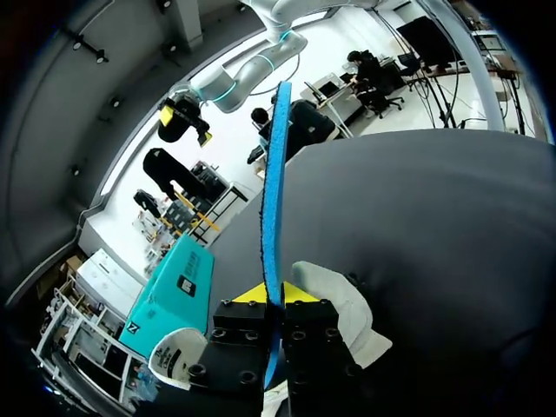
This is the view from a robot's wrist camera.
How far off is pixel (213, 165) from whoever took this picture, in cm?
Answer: It's about 292.6 cm away.
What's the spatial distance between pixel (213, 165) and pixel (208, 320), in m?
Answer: My estimate is 2.914 m.
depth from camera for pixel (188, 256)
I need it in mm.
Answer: Looks like 547 mm.
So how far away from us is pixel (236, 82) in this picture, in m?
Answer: Around 0.488 m.
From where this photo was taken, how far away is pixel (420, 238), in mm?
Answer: About 169 mm.
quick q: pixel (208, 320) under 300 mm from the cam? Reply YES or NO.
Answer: NO
